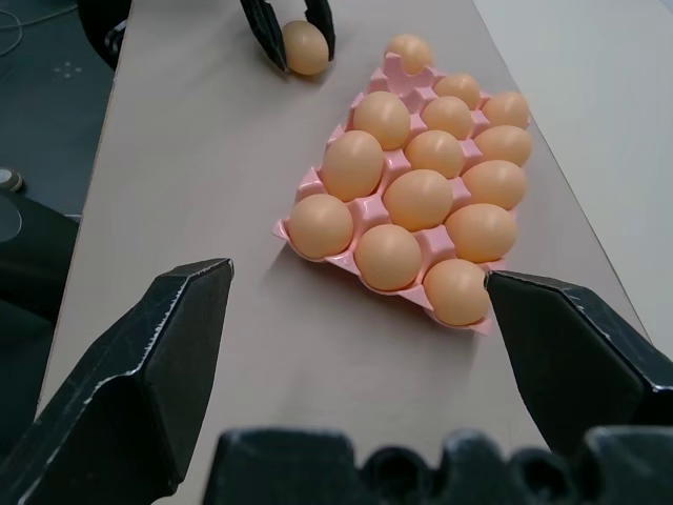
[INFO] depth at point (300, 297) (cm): 24.8
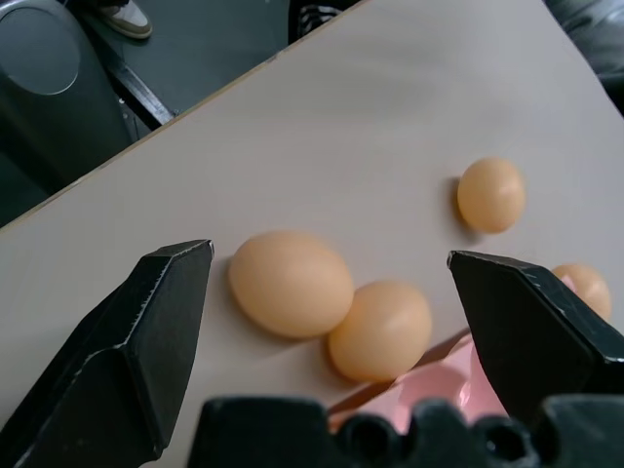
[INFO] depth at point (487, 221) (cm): 23.3
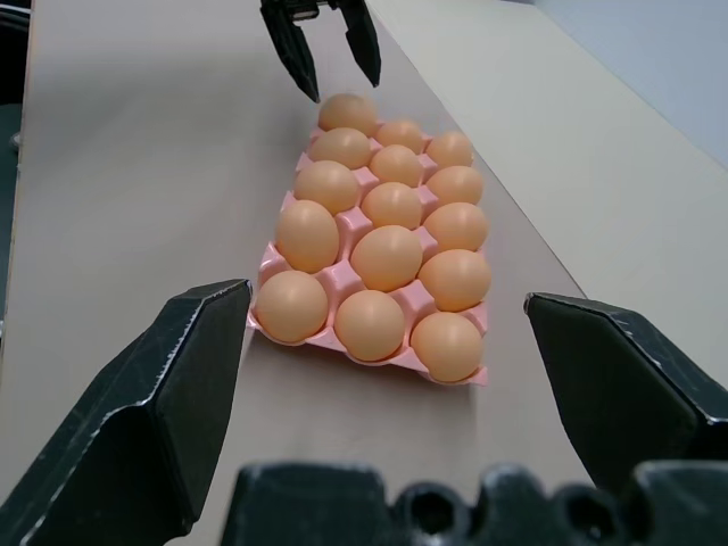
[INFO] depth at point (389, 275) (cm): 26.4
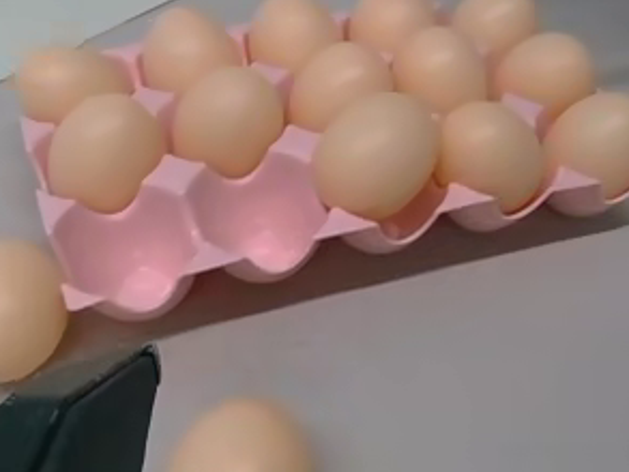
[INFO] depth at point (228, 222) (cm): 30.0
